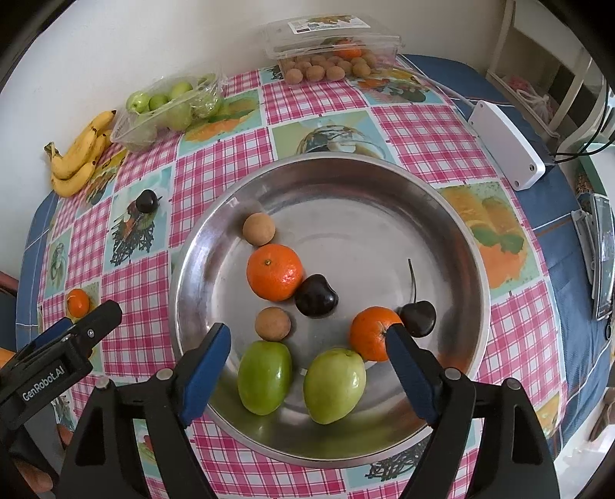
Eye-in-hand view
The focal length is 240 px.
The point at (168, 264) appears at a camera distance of 0.205 m.
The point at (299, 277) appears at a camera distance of 0.162 m.
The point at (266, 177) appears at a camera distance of 0.182 m.
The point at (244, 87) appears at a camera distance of 0.289 m.
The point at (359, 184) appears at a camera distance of 0.188 m.
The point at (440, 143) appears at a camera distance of 0.211 m.
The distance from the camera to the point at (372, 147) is 0.216 m.
